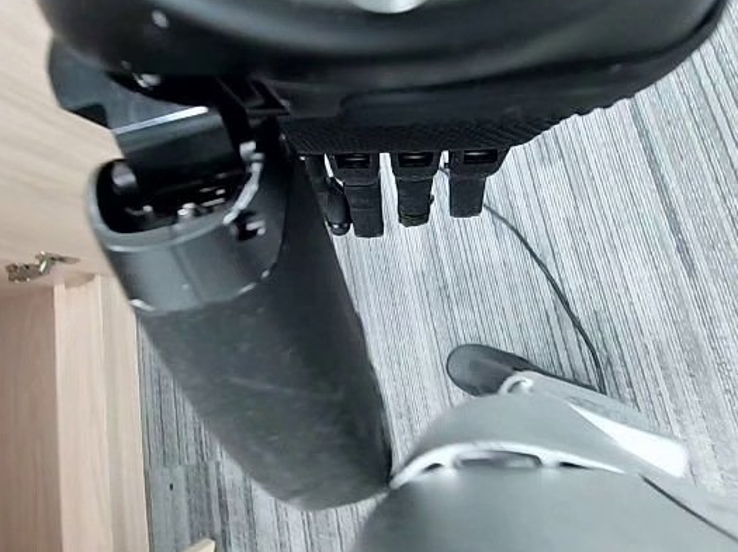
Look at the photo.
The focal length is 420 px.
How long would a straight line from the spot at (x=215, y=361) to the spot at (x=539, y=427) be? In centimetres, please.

10.7

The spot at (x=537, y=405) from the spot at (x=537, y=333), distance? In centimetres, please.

46.0

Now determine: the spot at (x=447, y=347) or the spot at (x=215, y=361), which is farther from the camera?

spot at (x=447, y=347)

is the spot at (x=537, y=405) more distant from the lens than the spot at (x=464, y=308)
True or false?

false

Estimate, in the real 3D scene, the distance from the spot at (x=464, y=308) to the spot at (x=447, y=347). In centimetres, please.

6.2

